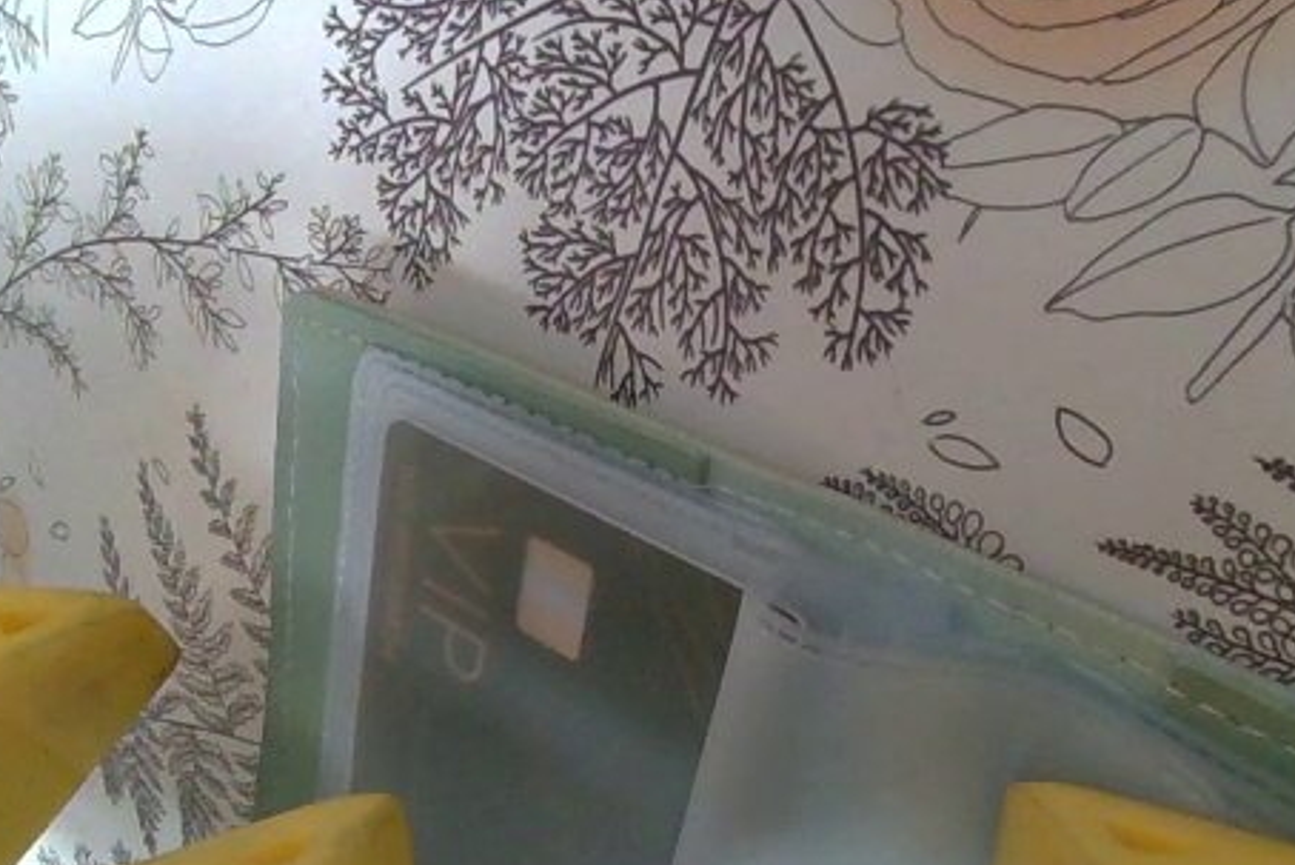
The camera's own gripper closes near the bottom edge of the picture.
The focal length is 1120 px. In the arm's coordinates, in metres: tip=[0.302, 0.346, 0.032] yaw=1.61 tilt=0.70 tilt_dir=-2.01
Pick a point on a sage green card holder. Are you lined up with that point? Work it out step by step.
Sage green card holder: at (703, 717)
Where the gripper would land if lowered vertically: (788, 784)
Offset right in the image ≈ -0.009 m
Offset up in the image ≈ 0.004 m
Image right, in the arm's axes = (cos(yaw), sin(yaw)) = (cos(1.61), sin(1.61)) = (-0.039, 0.999)
Image up, in the arm's axes = (-sin(yaw), cos(yaw)) = (-0.999, -0.039)
Move = offset right × image right + offset up × image up = -0.009 × (-0.039, 0.999) + 0.004 × (-0.999, -0.039) = (-0.004, -0.009) m
New position = tip + move = (0.302, 0.346) + (-0.004, -0.009) = (0.298, 0.337) m
Distance to move = √((-0.004)² + (-0.009)²) = 0.010 m
Lined up (within 0.02 m)? 0.010 < 0.02, so yes
